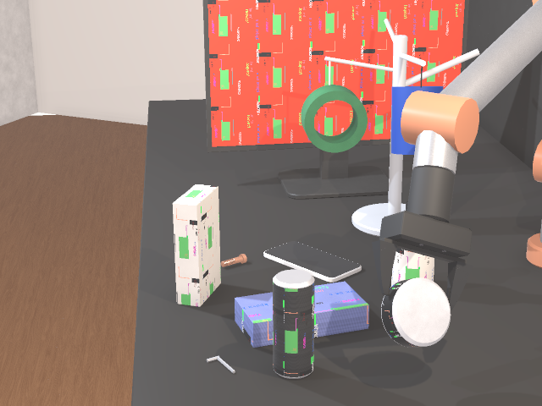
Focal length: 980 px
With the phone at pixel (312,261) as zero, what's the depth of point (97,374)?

1.30 m farther.

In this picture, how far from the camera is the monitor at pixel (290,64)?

Looks like 1.91 m.

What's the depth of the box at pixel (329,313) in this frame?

That's 1.36 m.

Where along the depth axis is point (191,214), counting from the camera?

The camera is 1.42 m from point (191,214).

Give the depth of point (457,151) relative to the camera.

About 1.26 m.

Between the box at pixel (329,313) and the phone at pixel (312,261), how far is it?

Estimated: 0.25 m.

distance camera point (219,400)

1.21 m, roughly.

